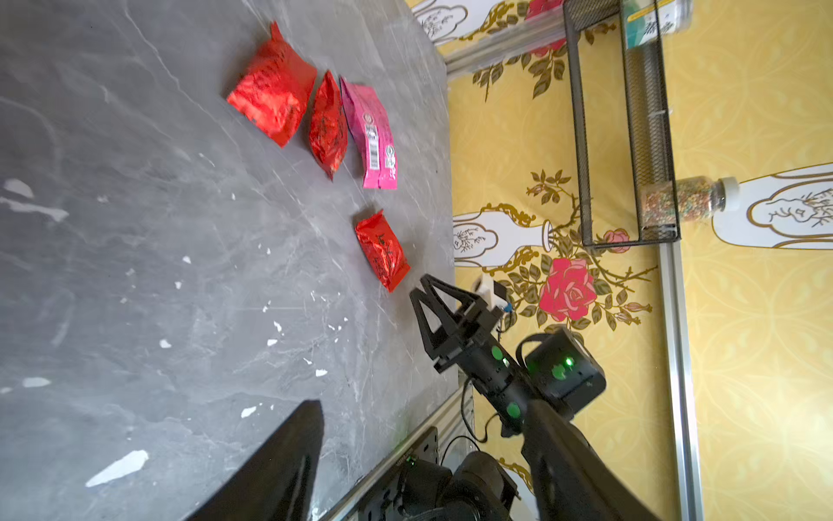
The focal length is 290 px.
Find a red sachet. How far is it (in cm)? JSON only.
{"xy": [270, 96], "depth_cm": 25.7}
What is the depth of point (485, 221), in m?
0.712
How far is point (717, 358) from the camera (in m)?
0.506
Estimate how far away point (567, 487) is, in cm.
6.6
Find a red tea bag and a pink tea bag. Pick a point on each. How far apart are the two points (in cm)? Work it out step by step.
Red tea bag: at (328, 125), depth ≈ 30.0 cm
Pink tea bag: at (365, 113), depth ≈ 36.4 cm
Offset in the image plane ≈ 4.9 cm
Depth offset = 36.4 − 30.0 = 6.4 cm
Total distance = √(offset in the image plane² + depth offset²) = √(4.9² + 6.4²) = 8.1 cm
